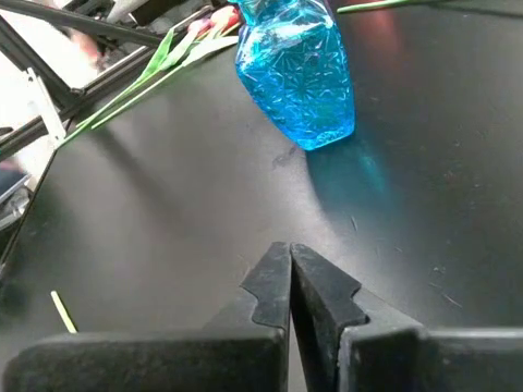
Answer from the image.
Query: quick one: wrist camera frame, up or down for the fingers to point at the blue vase
Result: up
Query: how far forward along the approach axis is the blue vase relative to the finger tips
[inches] Round it. Digits only.
Result: 5
